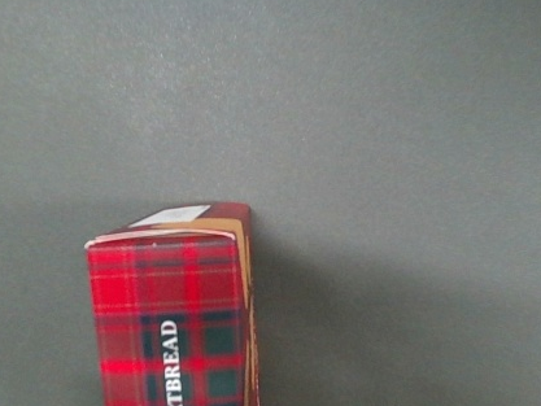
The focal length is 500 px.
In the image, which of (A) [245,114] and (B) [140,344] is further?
(A) [245,114]

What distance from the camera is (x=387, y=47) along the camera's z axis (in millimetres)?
231

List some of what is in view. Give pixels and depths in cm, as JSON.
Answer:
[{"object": "box", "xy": [179, 388], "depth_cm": 13.1}]

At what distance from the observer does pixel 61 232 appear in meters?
0.232

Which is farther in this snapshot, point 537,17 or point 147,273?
point 537,17

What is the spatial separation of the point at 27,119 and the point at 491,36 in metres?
0.210

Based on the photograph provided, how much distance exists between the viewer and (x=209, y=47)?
0.750 ft

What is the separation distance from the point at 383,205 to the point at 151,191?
108 millimetres

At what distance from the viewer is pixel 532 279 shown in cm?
24.1

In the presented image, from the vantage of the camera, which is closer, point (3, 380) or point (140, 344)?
point (140, 344)

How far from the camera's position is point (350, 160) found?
9.22 inches

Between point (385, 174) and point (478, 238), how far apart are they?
0.054 meters

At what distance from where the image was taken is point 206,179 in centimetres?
23.2

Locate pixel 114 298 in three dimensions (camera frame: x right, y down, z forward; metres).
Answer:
(-0.040, 0.025, 0.127)

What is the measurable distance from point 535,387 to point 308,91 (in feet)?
0.602

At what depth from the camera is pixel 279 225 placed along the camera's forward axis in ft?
0.771

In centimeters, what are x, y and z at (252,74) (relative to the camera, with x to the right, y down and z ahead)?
(-0.8, -5.7, 23.0)

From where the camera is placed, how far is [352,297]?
23.9cm
